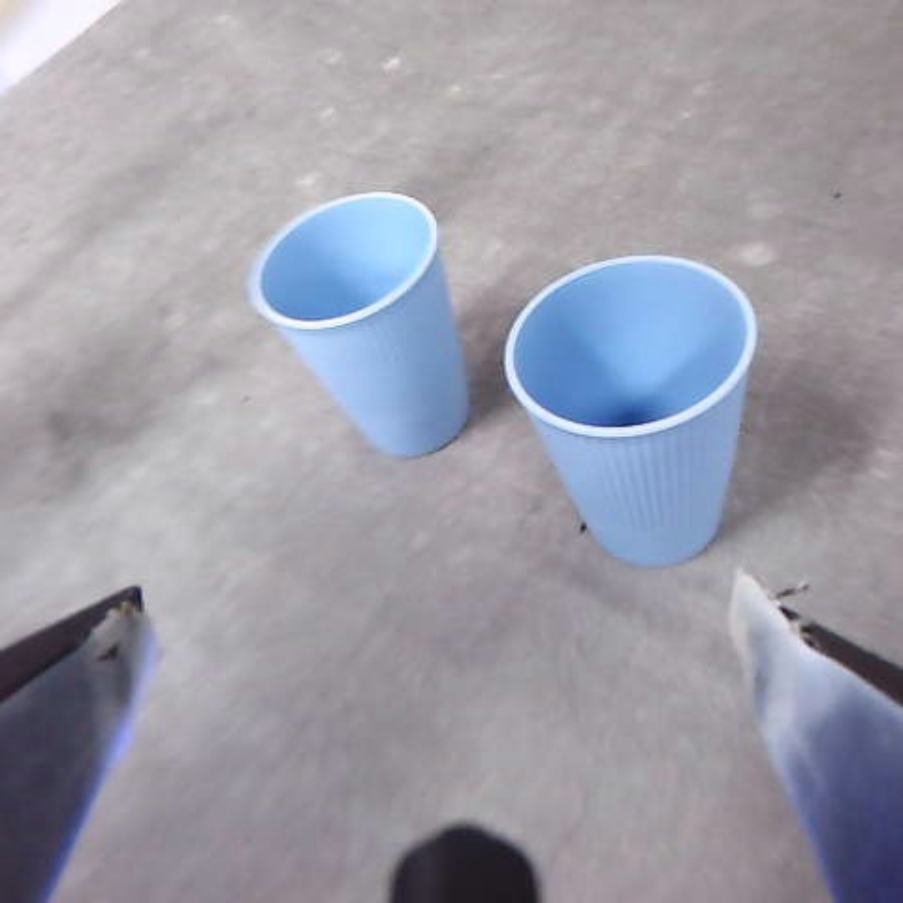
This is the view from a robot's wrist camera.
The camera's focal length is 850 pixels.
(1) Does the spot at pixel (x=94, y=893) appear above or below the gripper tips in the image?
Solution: Below
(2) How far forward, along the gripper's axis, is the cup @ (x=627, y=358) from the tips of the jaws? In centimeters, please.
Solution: Approx. 21.0 cm
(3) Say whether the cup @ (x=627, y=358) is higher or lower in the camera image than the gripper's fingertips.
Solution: Higher
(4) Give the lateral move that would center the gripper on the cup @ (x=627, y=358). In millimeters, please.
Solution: 70 mm to the right
